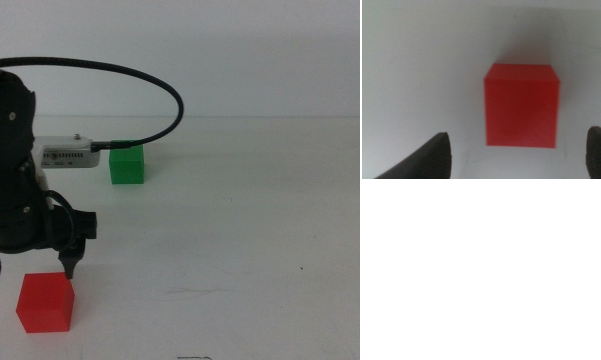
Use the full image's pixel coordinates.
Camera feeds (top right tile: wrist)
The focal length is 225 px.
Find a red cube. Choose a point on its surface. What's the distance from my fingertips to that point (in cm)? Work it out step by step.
Where the fingertips would meet: pixel (522, 144), depth: about 11.9 cm
Red cube: pixel (522, 105), depth: about 14.1 cm
Forward = object depth - fingertip depth = 14.1 - 11.9 = 2.2 cm
Right of the fingertips: about 0.0 cm
Down from the fingertips: about -1.9 cm
Straight-line distance = sqrt(forward^2 + right^2 + down^2) = sqrt(2.2^2 + 0.0^2 + (-1.9)^2) = 2.9 cm
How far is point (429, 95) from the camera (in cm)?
19.4
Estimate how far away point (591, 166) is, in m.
0.11
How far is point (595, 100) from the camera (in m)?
0.19
